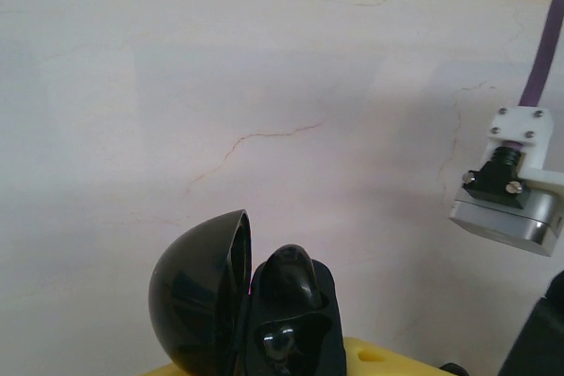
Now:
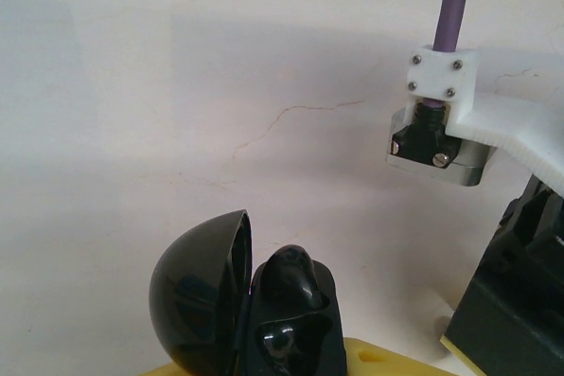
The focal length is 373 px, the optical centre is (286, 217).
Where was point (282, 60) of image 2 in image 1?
[239, 88]
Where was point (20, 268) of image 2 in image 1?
out of view
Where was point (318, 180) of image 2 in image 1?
[276, 208]
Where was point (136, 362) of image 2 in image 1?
out of view
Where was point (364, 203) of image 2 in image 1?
[324, 228]
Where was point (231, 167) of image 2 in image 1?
[186, 201]
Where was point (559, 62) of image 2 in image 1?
[514, 74]
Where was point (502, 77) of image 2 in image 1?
[459, 91]
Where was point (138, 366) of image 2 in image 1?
out of view
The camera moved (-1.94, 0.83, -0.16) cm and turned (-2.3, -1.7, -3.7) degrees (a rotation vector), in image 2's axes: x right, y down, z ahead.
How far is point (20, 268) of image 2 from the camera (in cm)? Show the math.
Same point in image 1: out of view, so can't triangulate
Estimated depth ≈ 17.1 cm
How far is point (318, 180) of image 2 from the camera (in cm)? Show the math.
Same point in image 1: (276, 208)
Lens distortion: small
With the camera's turn undone = (276, 208) rotated by (2.3, 1.7, 3.7) degrees = (288, 193)
Parallax in x = 288 - 318 = -30 px
Pixels from centre = 288 - 286 = 2 px
Depth = (focal length × move right - pixels from centre × move ahead) / parallax = (373 × (-1.94) - 2 × (-0.16)) / (-30) = (-723.62 - (-0.32)) / (-30) = -723.3 / (-30) = 24.1 cm
